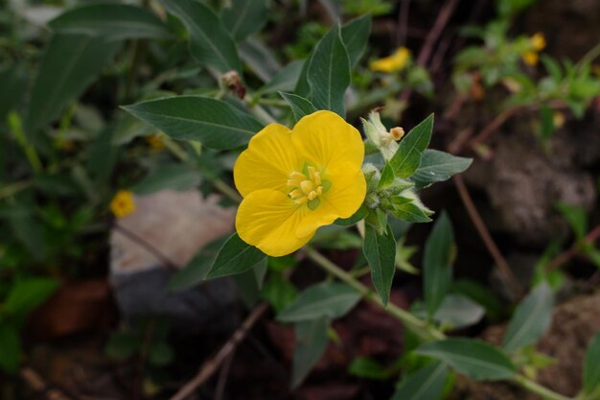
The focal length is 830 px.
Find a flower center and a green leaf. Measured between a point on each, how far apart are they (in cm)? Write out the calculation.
Flower center: pixel (305, 185), depth ≈ 22.3 cm
Green leaf: pixel (198, 120), depth ≈ 24.0 cm
Offset across the image ≈ 3.6 cm
Depth offset = 24.0 − 22.3 = 1.7 cm
Straight-line distance = √(offset across the image² + depth offset²) = √(3.6² + 1.7²) = 4.0 cm
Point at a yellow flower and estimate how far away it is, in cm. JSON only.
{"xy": [298, 181], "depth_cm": 22.6}
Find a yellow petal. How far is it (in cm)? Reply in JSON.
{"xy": [270, 223], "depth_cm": 22.2}
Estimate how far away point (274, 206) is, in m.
0.224
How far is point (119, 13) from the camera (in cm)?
33.3
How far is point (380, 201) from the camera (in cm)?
22.1
